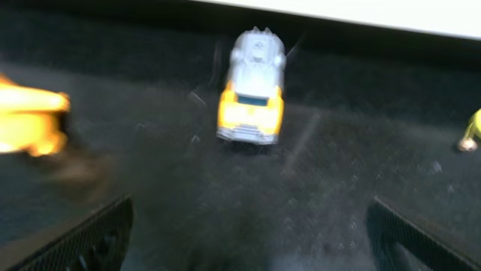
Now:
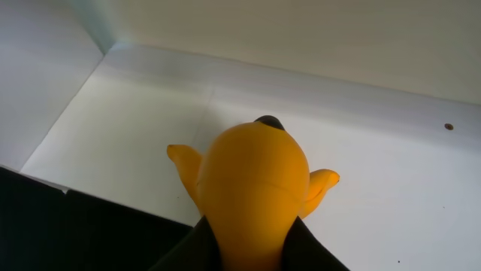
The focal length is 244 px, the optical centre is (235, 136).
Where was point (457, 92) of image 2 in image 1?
out of view
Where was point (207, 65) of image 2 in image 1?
out of view
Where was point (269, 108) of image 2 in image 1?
out of view
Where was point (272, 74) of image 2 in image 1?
out of view
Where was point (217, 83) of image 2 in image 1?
out of view
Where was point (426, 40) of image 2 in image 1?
out of view
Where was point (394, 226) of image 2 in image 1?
out of view
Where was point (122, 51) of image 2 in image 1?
out of view
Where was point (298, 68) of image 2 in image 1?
out of view
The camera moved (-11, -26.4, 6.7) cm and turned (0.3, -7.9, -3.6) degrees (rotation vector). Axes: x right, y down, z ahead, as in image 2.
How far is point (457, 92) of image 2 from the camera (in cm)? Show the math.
In image 1: out of view, so can't triangulate
Depth by eye ≈ 24.6 cm
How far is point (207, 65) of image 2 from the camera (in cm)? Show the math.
In image 1: out of view, so can't triangulate
Depth by eye ≈ 29.6 cm
